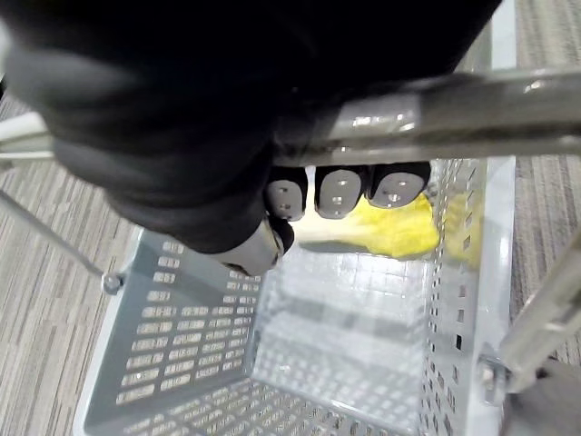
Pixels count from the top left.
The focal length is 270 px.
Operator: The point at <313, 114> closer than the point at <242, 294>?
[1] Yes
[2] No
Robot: 1
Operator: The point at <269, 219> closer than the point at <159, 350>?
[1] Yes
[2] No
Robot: 1
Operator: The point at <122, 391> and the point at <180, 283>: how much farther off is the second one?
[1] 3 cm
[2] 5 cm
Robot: 2
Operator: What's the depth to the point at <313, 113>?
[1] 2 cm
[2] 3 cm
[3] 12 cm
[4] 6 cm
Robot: 4
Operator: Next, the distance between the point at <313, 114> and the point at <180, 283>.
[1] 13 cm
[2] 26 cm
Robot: 2
